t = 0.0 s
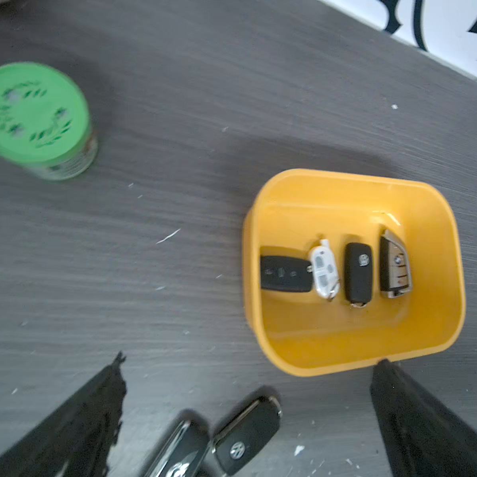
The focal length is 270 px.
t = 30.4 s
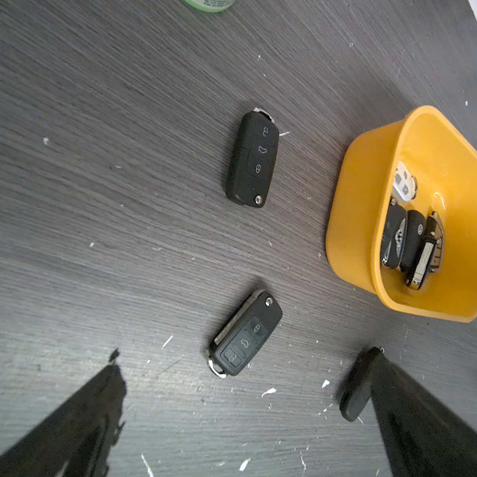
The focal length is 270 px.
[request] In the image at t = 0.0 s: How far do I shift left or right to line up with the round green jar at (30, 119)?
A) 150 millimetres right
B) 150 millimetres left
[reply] B
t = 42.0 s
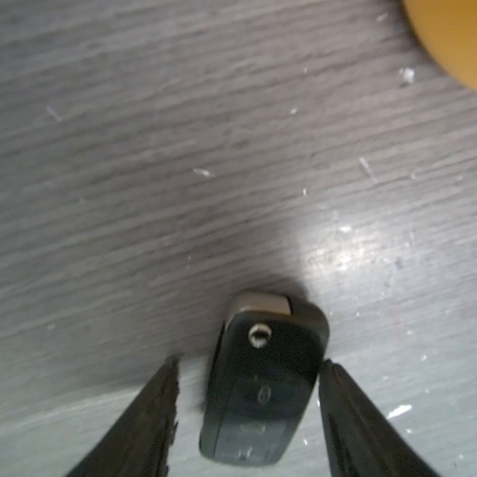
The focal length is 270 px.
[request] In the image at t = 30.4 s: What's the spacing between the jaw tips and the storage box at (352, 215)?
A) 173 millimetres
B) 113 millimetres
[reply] A
